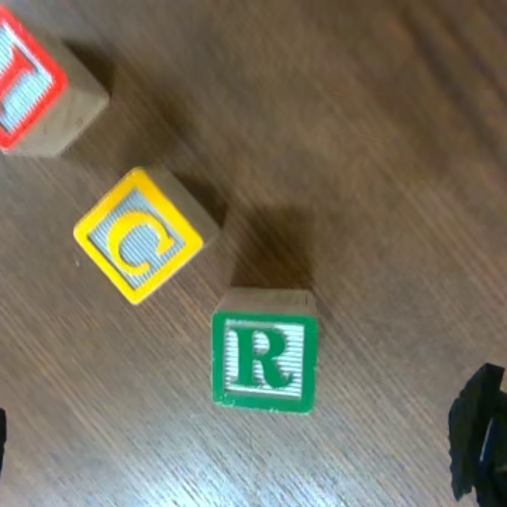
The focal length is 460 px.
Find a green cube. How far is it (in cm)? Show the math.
Location: (262, 321)
Edges: (213, 348), (316, 352)
Size in the image = sqrt((316 - 213)**2 + (352 - 348)**2) = 103 px
True size ~ 2.9 cm
Distance = focal length * true size / size in the image = 460 * 2.9 / 103 = 13.0 cm
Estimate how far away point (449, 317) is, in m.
0.149
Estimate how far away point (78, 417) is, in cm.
18.4
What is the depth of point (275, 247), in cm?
15.6
